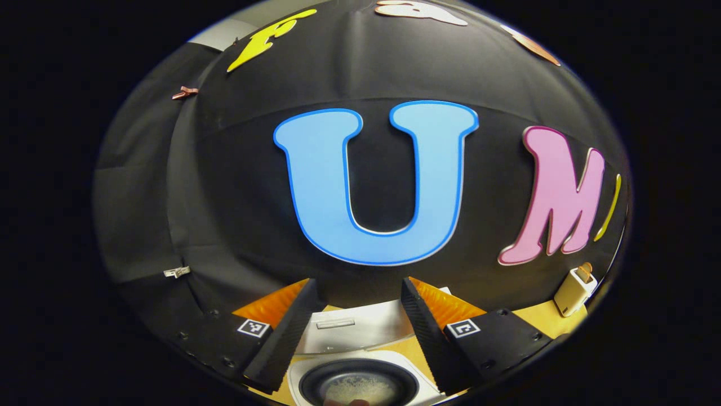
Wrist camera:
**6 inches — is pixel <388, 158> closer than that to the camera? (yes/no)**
No.

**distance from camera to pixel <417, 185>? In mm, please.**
257 millimetres.

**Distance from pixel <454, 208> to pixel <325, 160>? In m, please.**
0.222 metres.

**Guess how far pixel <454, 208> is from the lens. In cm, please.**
25.4 centimetres.

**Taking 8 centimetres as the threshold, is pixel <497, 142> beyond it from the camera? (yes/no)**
Yes.

